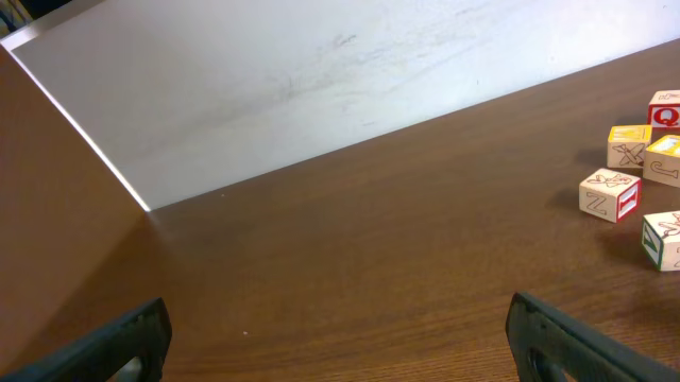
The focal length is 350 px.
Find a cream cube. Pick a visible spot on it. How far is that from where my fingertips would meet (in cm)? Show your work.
Where the fingertips would meet: pixel (337, 314), depth ≈ 9.5 cm
Cream cube: pixel (610, 189), depth ≈ 27.9 cm
Forward = object depth - fingertip depth = 27.9 - 9.5 = 18.4 cm
Right of the fingertips ≈ 22.1 cm
Down from the fingertips ≈ -3.6 cm
Total distance = √(forward² + right² + down²) = √(18.4² + 22.1² + (-3.6)²) = 29.0 cm
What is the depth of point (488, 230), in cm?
33.2
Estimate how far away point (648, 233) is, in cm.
24.5
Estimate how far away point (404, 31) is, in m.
0.529
